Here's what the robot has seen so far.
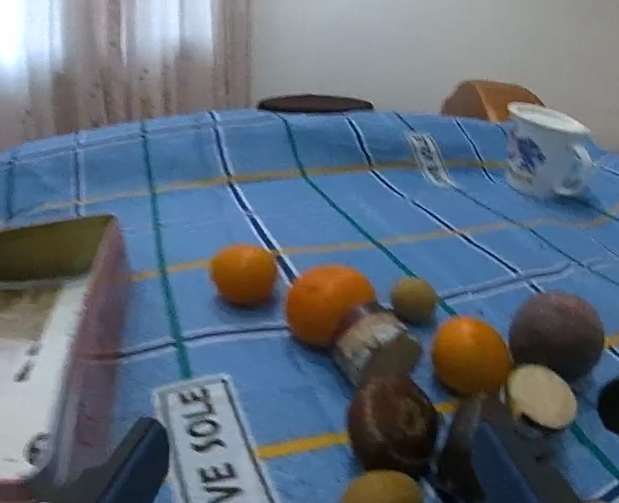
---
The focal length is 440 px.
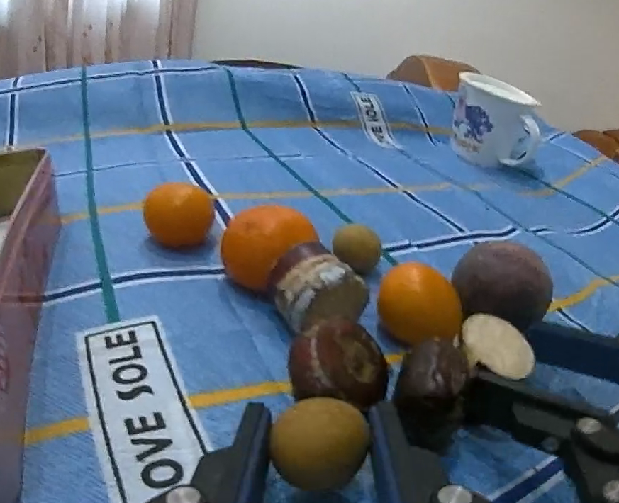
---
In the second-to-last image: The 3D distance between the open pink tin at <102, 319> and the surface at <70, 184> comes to two hundred seventy-six millimetres.
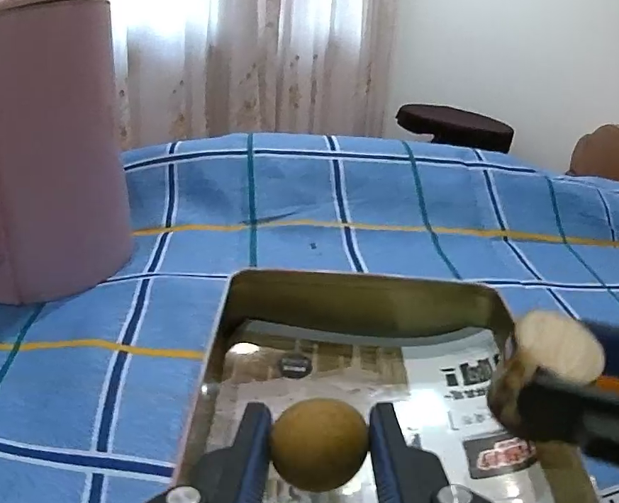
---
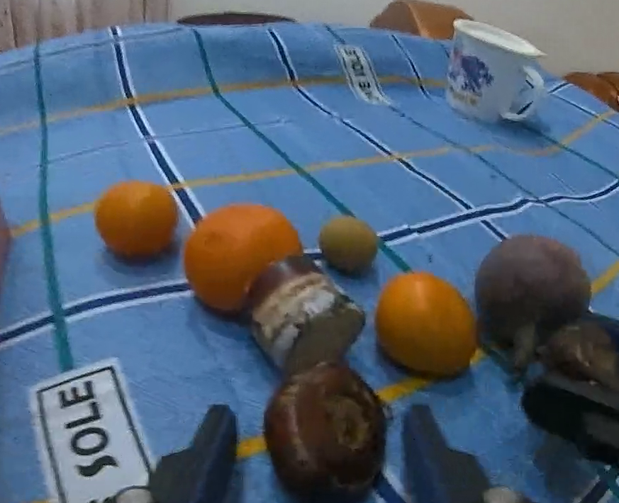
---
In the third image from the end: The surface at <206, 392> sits one hundred forty-six millimetres from the camera.
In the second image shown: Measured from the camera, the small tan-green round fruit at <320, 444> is ninety-nine millimetres away.
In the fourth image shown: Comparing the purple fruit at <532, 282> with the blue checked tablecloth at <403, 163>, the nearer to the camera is the purple fruit.
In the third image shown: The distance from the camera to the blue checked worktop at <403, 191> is three hundred ninety-six millimetres.
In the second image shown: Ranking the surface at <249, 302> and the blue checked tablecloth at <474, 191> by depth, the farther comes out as the blue checked tablecloth at <474, 191>.
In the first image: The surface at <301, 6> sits two thousand three hundred four millimetres from the camera.
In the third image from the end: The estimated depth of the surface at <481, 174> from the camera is four hundred thirty-two millimetres.
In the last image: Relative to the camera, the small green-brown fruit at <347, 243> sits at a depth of one hundred ninety millimetres.
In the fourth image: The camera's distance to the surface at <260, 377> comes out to one hundred forty-five millimetres.
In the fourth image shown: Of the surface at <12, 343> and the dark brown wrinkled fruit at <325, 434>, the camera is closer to the dark brown wrinkled fruit at <325, 434>.
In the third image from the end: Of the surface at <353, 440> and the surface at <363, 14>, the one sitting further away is the surface at <363, 14>.
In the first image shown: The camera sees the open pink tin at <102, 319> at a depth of one hundred eighty-five millimetres.
